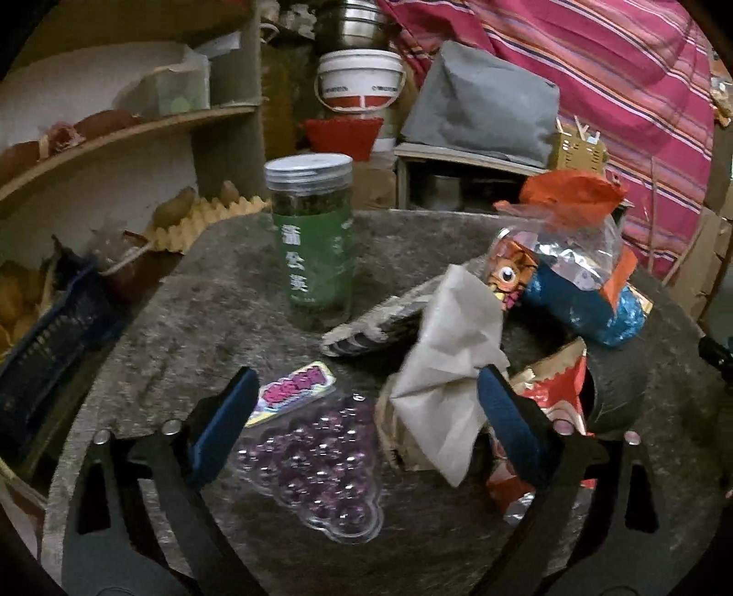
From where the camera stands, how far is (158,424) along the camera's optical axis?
138mm

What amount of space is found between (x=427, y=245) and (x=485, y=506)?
282 millimetres

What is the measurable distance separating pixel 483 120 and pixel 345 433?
0.866 meters

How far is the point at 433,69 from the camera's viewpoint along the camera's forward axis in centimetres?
68.0

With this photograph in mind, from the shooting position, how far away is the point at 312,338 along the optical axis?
0.217 metres

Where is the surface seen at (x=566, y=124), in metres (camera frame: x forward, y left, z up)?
(0.603, -0.626, 0.525)

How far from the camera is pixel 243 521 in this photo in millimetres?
99

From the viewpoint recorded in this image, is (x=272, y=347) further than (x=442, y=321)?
Yes

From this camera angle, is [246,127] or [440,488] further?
[246,127]

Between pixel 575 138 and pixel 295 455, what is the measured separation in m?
0.934

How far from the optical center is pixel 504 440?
7.6cm

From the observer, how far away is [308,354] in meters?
0.202

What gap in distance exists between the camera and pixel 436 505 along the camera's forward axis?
11.3 centimetres

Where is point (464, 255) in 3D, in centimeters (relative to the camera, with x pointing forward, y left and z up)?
(31.7, -11.5, 4.3)

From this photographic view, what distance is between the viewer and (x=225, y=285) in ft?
0.884

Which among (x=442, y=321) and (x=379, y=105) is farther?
(x=379, y=105)

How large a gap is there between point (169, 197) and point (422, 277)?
749mm

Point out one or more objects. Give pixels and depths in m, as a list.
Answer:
- green-labelled jar (316, 243): 0.181 m
- crumpled beige paper (449, 366): 0.106 m
- red snack wrapper (554, 395): 0.126 m
